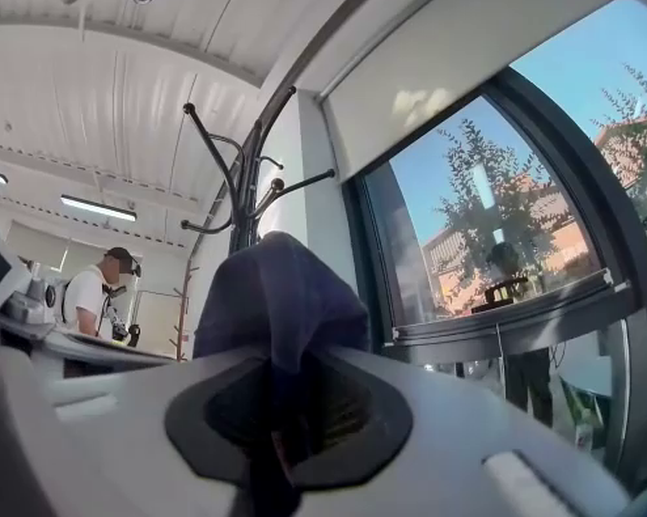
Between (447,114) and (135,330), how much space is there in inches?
146.65

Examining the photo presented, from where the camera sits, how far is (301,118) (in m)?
0.891

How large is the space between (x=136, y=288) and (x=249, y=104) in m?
3.408

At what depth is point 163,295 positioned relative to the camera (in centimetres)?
273.1

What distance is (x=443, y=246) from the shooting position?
583mm

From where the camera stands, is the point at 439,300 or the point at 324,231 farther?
the point at 324,231

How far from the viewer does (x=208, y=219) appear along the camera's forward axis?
234.5 centimetres

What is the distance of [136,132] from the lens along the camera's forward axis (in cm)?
117.7

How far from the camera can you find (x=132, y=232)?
2.640 meters

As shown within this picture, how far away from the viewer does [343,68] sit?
916 millimetres

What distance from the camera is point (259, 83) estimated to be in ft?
3.526

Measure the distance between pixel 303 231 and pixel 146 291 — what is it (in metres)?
3.611

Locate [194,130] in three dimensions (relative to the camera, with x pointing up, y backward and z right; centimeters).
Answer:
(118.4, -136.9, -115.7)

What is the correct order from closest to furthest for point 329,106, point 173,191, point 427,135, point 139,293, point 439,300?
1. point 439,300
2. point 427,135
3. point 329,106
4. point 173,191
5. point 139,293

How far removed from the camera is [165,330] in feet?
8.407

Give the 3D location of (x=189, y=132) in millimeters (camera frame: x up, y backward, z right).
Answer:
(1175, -1377, -1222)

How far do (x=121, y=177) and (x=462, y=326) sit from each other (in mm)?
3251

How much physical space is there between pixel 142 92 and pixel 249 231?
1907mm

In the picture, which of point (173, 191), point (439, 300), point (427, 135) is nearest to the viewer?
point (439, 300)

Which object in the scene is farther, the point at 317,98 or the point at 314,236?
the point at 317,98

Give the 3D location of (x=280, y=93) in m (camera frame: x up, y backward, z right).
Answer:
(1.193, -1.140, -0.274)

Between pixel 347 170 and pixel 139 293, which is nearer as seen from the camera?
pixel 347 170

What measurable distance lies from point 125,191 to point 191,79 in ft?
5.640
